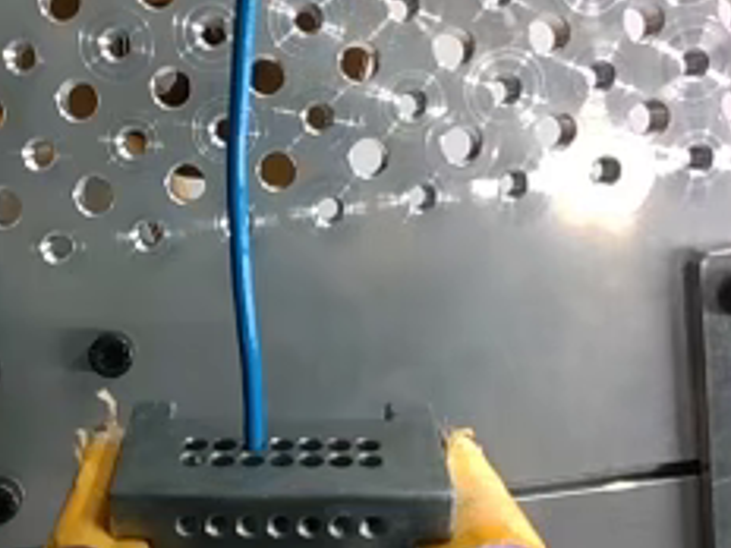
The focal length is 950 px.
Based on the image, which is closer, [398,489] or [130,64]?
[398,489]

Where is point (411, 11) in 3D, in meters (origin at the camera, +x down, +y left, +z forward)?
(-0.055, -0.009, 0.206)

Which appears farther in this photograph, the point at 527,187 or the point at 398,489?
the point at 527,187

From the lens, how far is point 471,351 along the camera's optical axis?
0.22 meters

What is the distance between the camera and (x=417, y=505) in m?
0.11

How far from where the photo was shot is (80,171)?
200 millimetres

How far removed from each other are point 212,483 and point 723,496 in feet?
0.51

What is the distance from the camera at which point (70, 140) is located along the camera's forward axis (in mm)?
199

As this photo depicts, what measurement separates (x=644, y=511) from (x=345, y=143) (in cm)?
11.0

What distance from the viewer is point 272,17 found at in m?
0.20

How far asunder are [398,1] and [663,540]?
13.7 cm

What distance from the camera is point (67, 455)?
207 millimetres

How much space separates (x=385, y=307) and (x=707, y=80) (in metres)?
0.08

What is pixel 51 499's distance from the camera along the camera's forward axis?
0.683 feet

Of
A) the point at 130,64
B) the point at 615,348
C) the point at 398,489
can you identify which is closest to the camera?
the point at 398,489

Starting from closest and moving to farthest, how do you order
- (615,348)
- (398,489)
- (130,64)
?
1. (398,489)
2. (130,64)
3. (615,348)

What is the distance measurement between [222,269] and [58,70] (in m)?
0.05

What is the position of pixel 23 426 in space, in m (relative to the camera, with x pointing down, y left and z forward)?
(0.034, 0.077, 0.205)

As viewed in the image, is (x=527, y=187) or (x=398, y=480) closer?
(x=398, y=480)

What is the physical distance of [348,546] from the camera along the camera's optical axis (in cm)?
10.9

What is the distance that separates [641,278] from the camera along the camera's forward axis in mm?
219

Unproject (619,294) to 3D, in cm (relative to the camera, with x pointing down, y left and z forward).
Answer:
(0.5, -5.6, 21.9)

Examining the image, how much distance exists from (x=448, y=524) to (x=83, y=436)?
121 mm
